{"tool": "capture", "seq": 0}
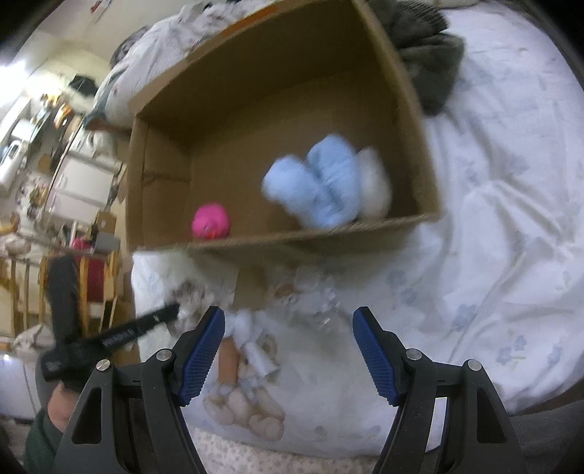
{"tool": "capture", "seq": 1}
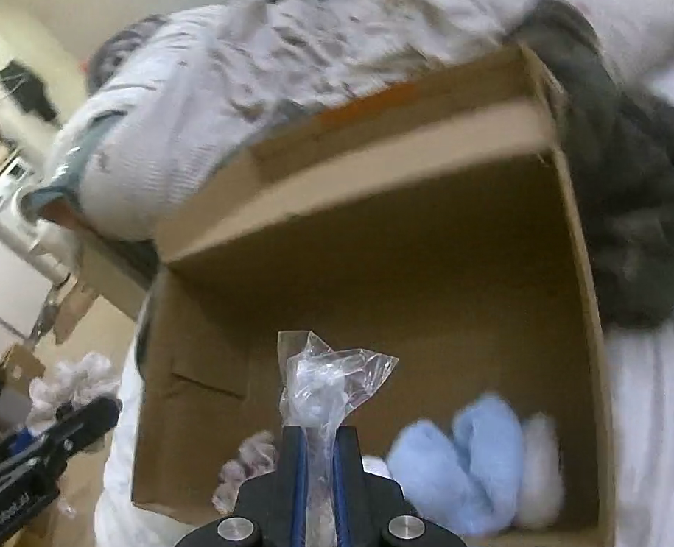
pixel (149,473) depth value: 275 mm
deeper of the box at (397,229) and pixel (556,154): the box at (397,229)
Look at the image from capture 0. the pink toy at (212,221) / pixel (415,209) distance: 206 mm
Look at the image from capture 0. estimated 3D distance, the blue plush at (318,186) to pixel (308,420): 209 mm
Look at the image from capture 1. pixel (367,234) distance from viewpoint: 286 mm
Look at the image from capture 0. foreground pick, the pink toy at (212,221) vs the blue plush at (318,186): the blue plush
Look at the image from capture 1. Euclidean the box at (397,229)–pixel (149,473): 236 mm
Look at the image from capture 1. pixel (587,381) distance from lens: 236 mm
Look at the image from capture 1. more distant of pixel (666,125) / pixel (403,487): pixel (666,125)
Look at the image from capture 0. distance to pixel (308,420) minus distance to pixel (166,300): -125 mm
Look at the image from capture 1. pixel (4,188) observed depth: 2401 mm
